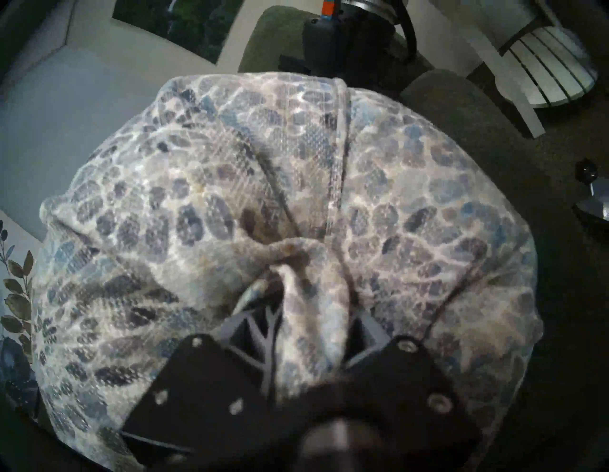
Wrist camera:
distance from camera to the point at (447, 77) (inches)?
12.0 inches, roughly.

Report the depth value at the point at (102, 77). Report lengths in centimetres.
Somewhere near 110.2 centimetres.

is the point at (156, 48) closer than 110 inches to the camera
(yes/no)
yes

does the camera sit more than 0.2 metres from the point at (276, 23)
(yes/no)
yes

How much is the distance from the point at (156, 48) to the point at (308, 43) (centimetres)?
The distance is about 162.1 centimetres.

